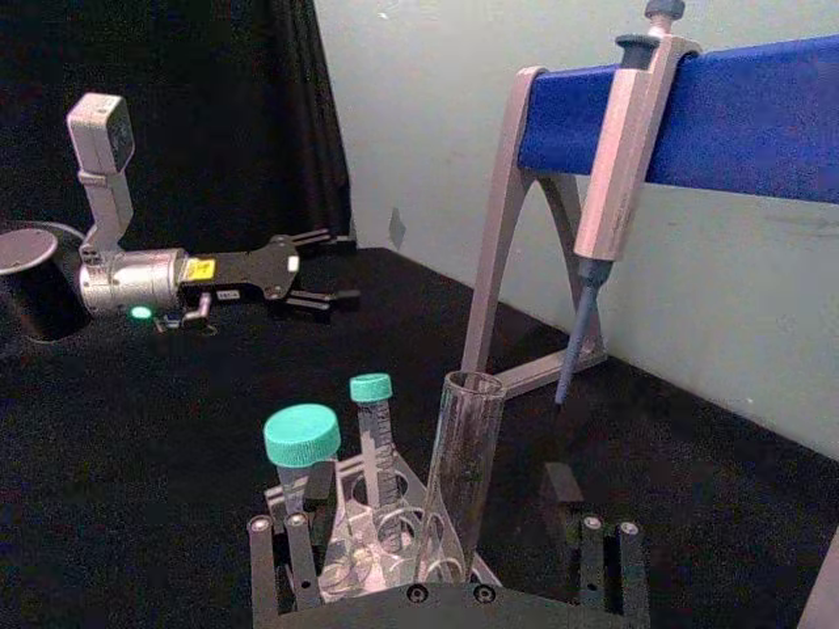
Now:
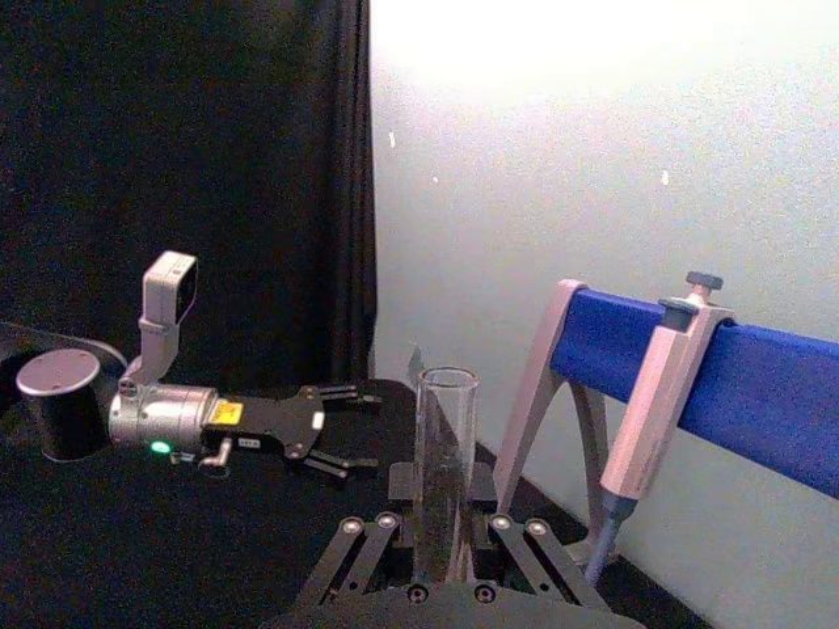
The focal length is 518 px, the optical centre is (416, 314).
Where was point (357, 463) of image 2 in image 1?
[338, 295]
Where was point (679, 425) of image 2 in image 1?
[648, 177]
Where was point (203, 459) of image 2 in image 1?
[185, 315]
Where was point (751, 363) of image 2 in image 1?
[718, 89]
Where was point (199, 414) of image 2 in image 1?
[171, 273]
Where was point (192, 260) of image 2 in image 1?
[117, 99]
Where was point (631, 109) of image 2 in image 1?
out of view
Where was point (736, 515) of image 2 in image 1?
[716, 286]
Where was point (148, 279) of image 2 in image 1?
[73, 122]
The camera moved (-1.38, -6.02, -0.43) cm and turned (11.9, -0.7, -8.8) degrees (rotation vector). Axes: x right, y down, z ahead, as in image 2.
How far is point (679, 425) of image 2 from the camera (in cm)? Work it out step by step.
Match in image 1: (648, 177)
Lens distortion: small
Without the rotation = (648, 177) rotated by (-11.9, 0.7, 8.8) degrees = (659, 323)
Disparity in y = 323 - 425 = -102 px
Pixels from centre = 323 - 314 = 9 px
Depth = (focal length * move down - pixels from centre * move ahead) / disparity = (518 * (-6.02) - 9 * (-0.43)) / (-102) = (-3118.36 - (-3.87)) / (-102) = -3114.49 / (-102) = 30.5 cm
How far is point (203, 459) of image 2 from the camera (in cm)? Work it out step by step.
Match in image 1: (185, 315)
Lens distortion: small
Without the rotation = (185, 315) rotated by (-11.9, 0.7, 8.8) degrees = (183, 388)
Disparity in y = 388 - 459 = -71 px
Pixels from centre = 388 - 314 = 74 px
Depth = (focal length * move down - pixels from centre * move ahead) / disparity = (518 * (-6.02) - 74 * (-0.43)) / (-71) = (-3118.36 - (-31.82)) / (-71) = -3086.54 / (-71) = 43.5 cm
